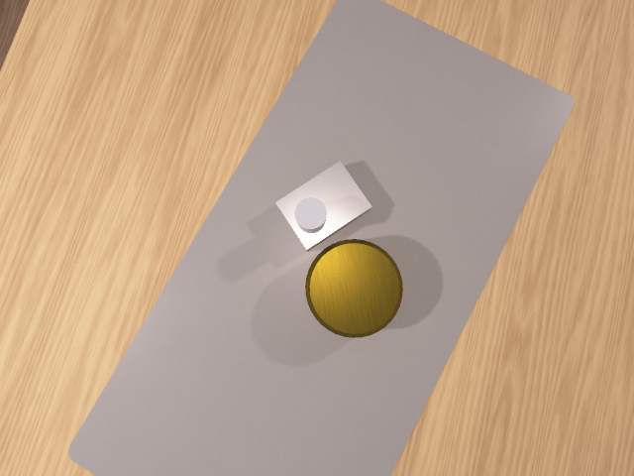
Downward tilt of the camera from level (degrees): 84
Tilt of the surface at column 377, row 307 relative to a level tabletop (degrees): 0
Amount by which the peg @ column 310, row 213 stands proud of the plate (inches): 1.1
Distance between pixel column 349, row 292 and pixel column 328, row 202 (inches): 3.3
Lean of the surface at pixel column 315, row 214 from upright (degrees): 90
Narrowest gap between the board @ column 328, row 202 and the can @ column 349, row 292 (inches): 0.3
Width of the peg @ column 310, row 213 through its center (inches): 1.1
